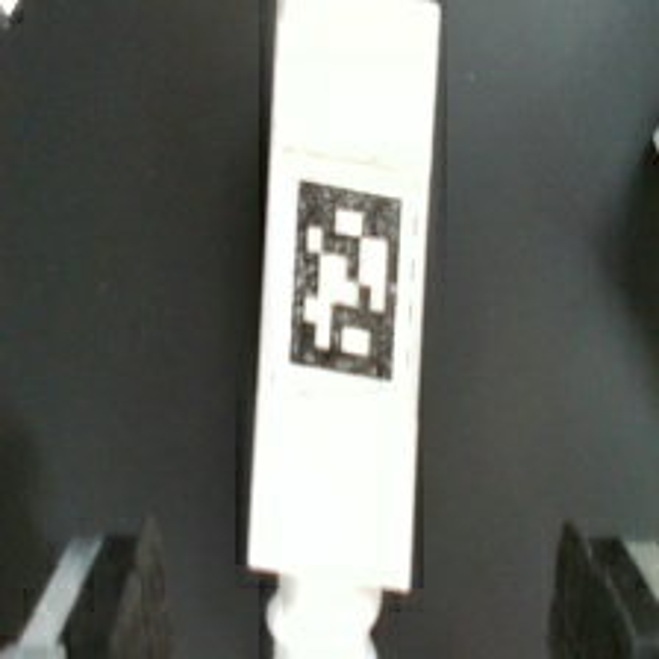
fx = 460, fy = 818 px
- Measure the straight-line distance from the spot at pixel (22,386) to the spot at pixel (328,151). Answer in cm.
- Approximately 8.5 centimeters.
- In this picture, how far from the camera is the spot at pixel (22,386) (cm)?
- Approximately 11.4 centimeters.
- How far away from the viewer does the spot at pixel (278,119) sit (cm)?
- Approximately 8.6 centimeters.
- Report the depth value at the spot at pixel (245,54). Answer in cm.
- Approximately 11.6 centimeters.
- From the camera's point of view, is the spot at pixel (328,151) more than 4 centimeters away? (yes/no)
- Yes.
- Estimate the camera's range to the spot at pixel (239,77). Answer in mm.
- Approximately 116 millimeters.
